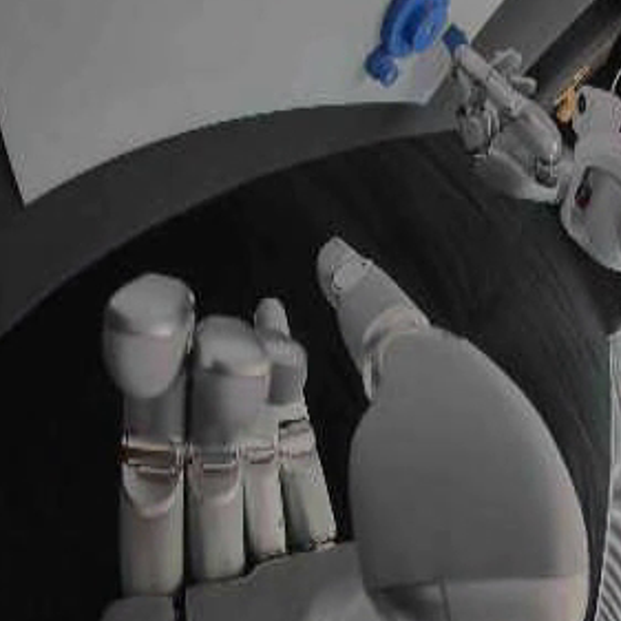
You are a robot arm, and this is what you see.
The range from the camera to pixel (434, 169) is 135 centimeters.
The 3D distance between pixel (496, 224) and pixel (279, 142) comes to 157 centimeters.
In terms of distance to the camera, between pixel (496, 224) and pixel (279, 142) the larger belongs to pixel (496, 224).
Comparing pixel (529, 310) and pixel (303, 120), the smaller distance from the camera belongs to pixel (303, 120).
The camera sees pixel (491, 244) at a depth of 133 centimeters.
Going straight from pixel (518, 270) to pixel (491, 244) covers 22 centimeters.
